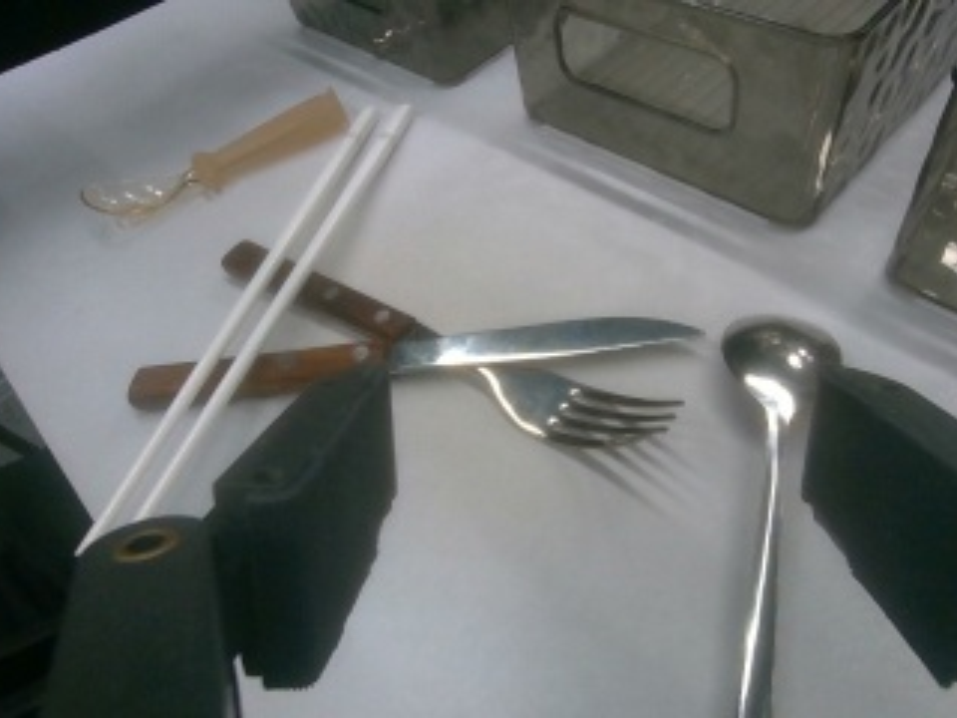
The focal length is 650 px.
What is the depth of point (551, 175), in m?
0.29
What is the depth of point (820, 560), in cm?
17.5
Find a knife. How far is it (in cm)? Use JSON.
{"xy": [282, 369], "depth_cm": 22.8}
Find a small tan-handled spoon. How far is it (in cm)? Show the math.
Position in the image: (309, 124)
Edge pixels: (99, 209), (346, 110)
Apparent size = sqrt((346 - 99)^2 + (209 - 110)^2) = 266 px
Real size: about 12.4 cm
Depth = focal length * real size / apparent size = 650 * 12.4 / 266 = 30.3 cm
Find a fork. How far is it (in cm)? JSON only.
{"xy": [566, 411], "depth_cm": 21.1}
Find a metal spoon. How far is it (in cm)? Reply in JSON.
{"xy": [776, 351], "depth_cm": 21.3}
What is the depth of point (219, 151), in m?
0.32
